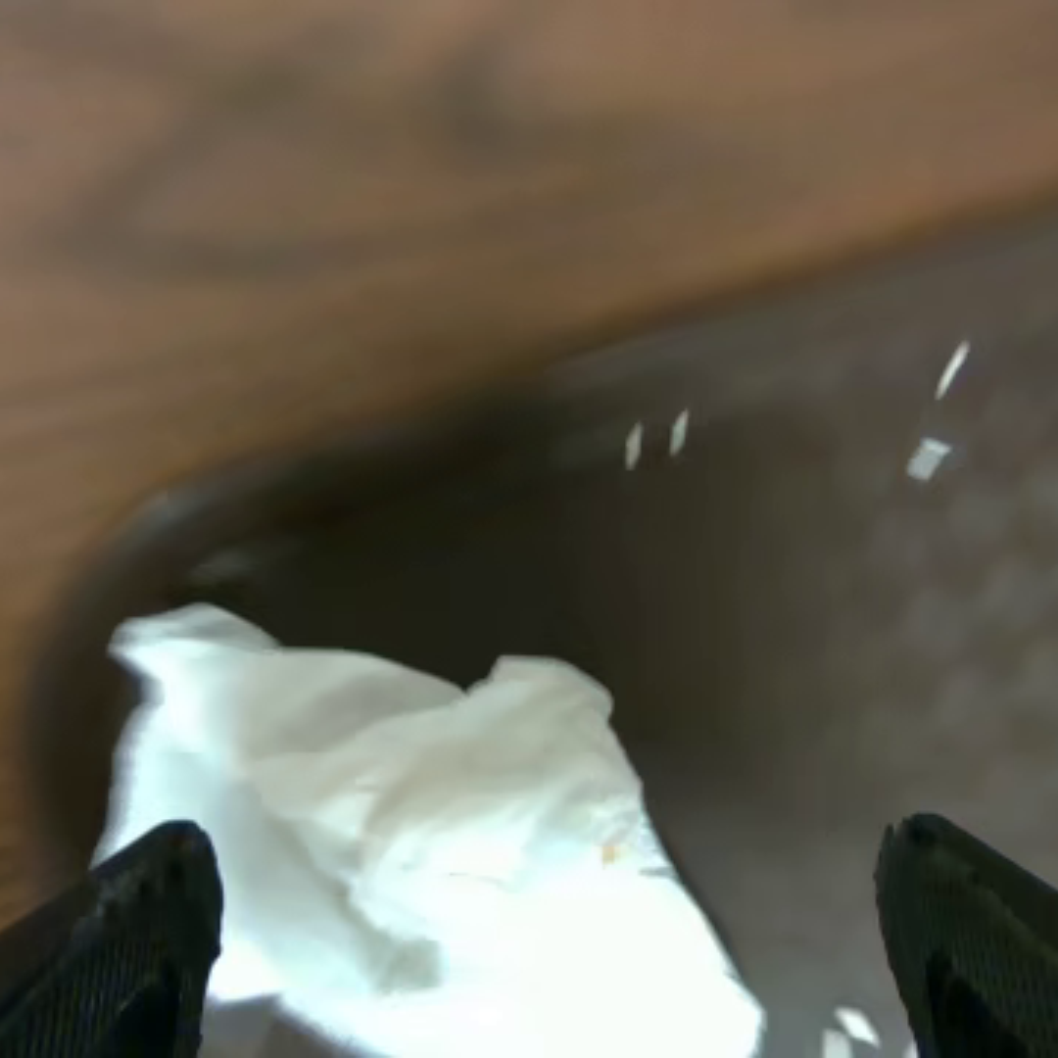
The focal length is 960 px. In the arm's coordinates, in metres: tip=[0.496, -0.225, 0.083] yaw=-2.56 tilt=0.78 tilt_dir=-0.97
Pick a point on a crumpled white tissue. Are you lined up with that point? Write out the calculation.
Crumpled white tissue: at (398, 839)
Going straight down, the gripper lands at: (550, 861)
Offset right in the picture ≈ -0.023 m
Offset up in the picture ≈ 0.003 m
Picture right, in the arm's axes = (cos(yaw), sin(yaw)) = (cos(-2.56), sin(-2.56)) = (-0.836, -0.549)
Picture up, in the arm's axes = (-sin(yaw), cos(yaw)) = (0.549, -0.836)
Move = offset right × picture right + offset up × picture up = -0.023 × (-0.836, -0.549) + 0.003 × (0.549, -0.836) = (0.021, 0.010) m
Goal = tip + move = (0.496, -0.225) + (0.021, 0.010) = (0.517, -0.215) m
Length of the move = √(0.021² + 0.010²) = 0.023 m
Lined up (within 0.02 m)? 0.023 ≥ 0.02, so no
